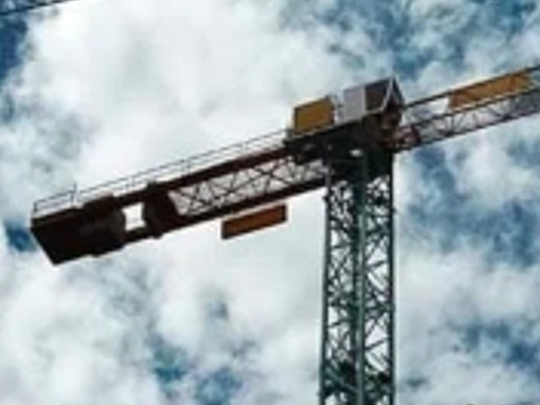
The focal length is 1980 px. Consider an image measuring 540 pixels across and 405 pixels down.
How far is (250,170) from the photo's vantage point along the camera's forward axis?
189 ft

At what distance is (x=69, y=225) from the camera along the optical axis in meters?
57.9

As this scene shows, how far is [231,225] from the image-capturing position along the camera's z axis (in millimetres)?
57743

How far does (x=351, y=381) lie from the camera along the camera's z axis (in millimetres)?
49929

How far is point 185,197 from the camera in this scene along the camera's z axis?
58.7 m

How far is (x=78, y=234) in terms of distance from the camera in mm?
58088

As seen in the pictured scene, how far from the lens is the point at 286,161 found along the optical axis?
57.0 meters

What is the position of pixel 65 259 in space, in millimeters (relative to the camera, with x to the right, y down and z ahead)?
(-5947, 1657, 58540)

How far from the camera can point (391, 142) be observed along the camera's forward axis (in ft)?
183

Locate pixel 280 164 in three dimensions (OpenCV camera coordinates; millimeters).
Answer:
(319, -1111, 57350)

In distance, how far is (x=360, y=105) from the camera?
182 ft
